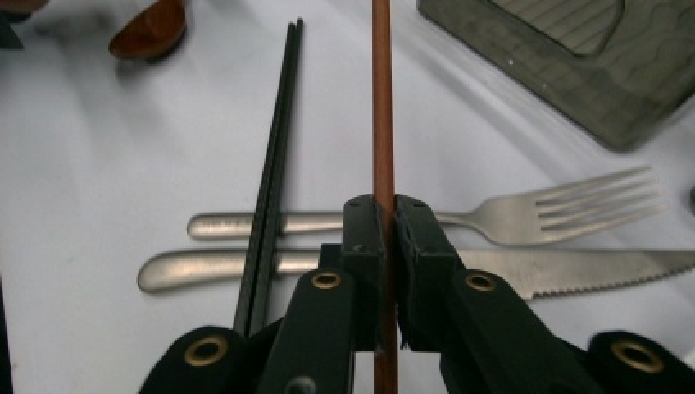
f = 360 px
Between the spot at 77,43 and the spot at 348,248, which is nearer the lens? spot at 348,248
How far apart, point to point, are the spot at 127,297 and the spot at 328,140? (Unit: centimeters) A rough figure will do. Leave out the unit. 12
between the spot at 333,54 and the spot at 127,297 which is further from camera spot at 333,54
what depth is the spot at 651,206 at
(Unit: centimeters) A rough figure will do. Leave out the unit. 14
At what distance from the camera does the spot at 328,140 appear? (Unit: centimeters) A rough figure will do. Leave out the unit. 18
